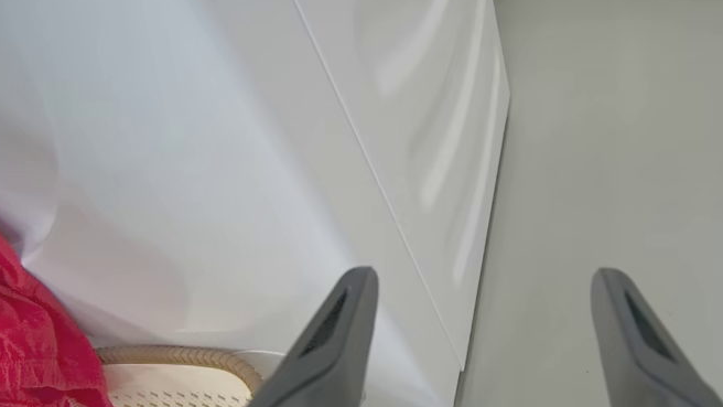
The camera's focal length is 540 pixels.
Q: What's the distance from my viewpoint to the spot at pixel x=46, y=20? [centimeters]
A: Approximately 20.0 cm.
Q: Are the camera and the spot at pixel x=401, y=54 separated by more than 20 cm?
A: Yes
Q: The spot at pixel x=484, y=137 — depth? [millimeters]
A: The spot at pixel x=484, y=137 sits about 520 mm away.
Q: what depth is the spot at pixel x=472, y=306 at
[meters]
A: The spot at pixel x=472, y=306 sits about 0.457 m away.
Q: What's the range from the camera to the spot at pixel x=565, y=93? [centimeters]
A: Estimated at 63.8 cm.
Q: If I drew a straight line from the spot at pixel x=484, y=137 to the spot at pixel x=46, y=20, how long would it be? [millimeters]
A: Around 392 mm.
